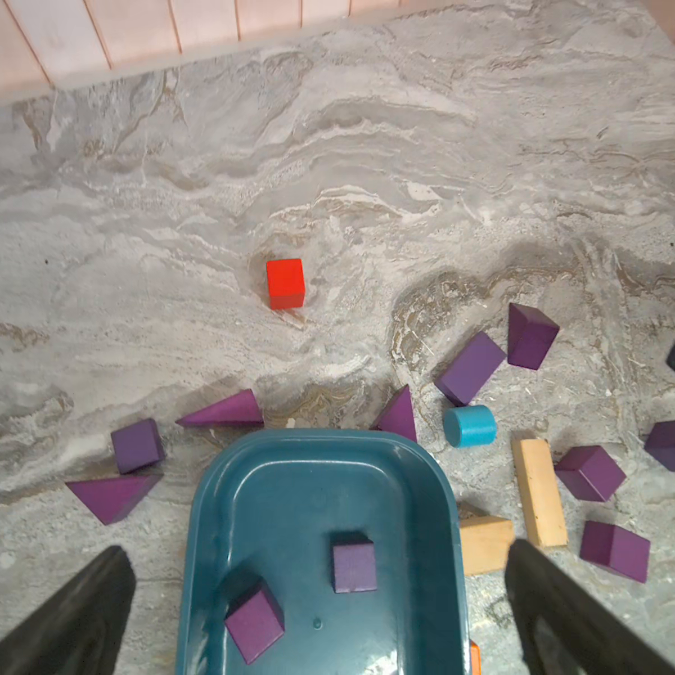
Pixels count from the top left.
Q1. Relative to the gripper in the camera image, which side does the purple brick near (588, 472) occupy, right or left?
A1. Right

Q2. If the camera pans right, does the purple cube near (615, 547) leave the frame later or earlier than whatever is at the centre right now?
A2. Later

